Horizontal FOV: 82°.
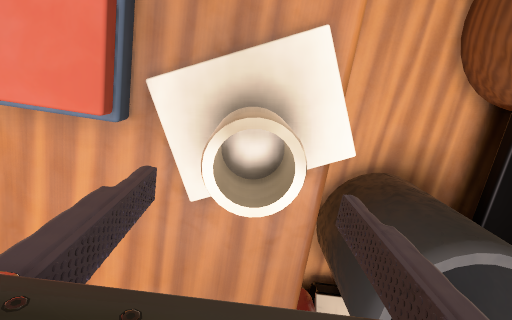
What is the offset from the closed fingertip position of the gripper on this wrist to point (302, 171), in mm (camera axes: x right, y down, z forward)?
(48, -15, 67)

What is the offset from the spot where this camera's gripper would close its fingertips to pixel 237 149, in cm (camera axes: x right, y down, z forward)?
(-1.7, -3.8, 14.7)

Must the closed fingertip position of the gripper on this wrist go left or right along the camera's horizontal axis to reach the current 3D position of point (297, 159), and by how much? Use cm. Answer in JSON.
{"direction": "right", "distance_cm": 4.3}

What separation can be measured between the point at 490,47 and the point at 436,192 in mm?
419

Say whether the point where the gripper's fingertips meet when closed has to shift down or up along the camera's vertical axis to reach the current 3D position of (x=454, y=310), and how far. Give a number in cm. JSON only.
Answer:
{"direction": "down", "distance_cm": 2.5}

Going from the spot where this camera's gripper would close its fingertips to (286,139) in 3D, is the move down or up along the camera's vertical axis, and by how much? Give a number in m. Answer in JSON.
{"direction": "up", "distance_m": 0.044}

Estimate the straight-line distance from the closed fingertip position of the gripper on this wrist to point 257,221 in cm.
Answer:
20.4

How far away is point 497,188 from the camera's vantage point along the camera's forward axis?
0.724m

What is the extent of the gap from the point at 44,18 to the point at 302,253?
1.307ft

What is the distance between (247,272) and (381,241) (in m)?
0.310

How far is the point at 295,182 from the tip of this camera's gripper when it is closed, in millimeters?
81

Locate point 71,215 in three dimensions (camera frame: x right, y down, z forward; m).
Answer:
(-0.075, 0.023, 0.121)

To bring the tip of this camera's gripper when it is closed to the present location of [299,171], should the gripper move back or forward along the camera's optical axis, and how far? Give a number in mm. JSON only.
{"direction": "forward", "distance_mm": 67}

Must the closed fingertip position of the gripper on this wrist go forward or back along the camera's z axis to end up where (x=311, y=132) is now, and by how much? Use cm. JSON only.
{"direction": "forward", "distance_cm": 15.4}

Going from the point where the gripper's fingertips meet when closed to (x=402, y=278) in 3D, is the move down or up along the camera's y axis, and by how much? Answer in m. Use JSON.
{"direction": "down", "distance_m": 0.024}

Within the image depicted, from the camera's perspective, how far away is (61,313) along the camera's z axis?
6.2 cm

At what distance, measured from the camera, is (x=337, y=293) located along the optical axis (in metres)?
0.882

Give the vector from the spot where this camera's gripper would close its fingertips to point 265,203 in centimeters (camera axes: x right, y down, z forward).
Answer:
(1.4, 1.7, 8.1)

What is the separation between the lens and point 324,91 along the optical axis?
349 millimetres

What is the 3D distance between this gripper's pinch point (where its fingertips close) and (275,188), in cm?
10.7
